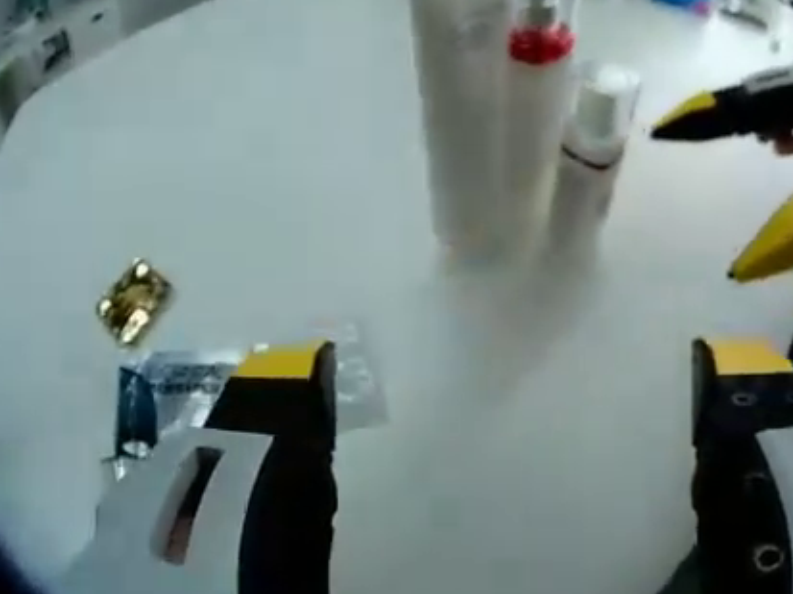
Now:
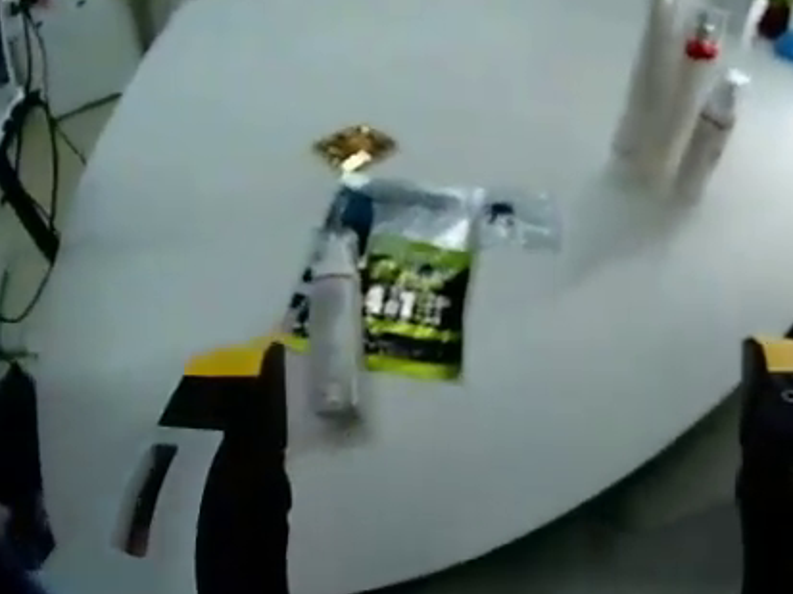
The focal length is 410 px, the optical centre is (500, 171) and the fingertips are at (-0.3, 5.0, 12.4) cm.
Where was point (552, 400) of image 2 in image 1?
out of view
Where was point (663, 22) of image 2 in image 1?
[447, 15]
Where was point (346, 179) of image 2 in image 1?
[124, 358]
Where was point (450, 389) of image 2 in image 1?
out of view
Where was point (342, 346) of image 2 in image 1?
out of view
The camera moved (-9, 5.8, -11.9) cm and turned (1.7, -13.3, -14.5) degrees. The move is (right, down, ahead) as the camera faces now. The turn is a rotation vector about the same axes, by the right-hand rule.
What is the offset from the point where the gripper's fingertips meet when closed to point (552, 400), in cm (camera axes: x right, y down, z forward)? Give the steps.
Match in image 1: out of view, so can't triangulate
Estimated depth ≈ 20.5 cm
Right of the camera ≈ 2.9 cm
Down from the camera ≈ 13.0 cm
Offset = (right, down, depth) - fingertips = (2.9, 13.0, 20.5) - (-0.3, 5.0, 12.4) = (3.2, 8.0, 8.1) cm
Between the fingers? no
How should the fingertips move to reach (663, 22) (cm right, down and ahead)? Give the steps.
Match in image 1: (447, 15)
Lens distortion: too large to triangulate
Estimated depth ≈ 26.3 cm
Right of the camera ≈ 11.6 cm
Down from the camera ≈ -10.7 cm
Offset = (right, down, depth) - fingertips = (11.6, -10.7, 26.3) - (-0.3, 5.0, 12.4) = (11.9, -15.7, 13.9) cm
Between the fingers? no
